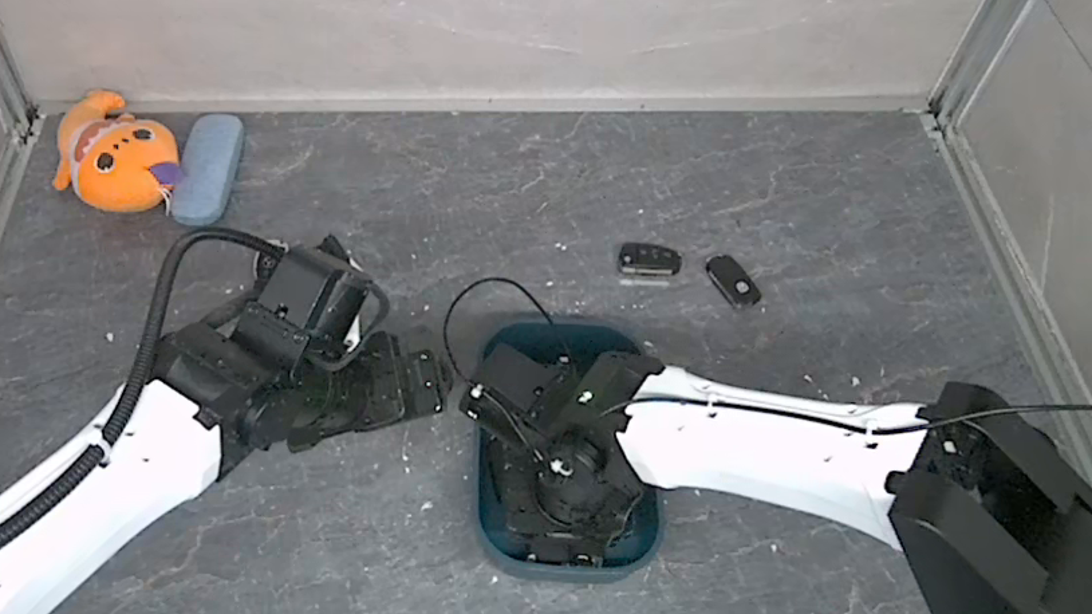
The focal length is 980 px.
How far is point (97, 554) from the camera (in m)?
0.50
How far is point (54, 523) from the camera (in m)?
0.47
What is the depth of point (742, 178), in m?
1.17
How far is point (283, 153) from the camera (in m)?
1.19
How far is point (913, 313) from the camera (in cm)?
104.4
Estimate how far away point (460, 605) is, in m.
0.85
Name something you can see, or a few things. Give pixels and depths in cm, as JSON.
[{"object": "orange plush toy", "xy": [111, 158], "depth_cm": 107.0}]
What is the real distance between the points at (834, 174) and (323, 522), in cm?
71.7
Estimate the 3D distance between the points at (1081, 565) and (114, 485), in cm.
48.6
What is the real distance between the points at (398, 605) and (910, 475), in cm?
50.4
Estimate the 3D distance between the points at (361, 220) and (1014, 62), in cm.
81.2
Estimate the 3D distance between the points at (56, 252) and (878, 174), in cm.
96.7
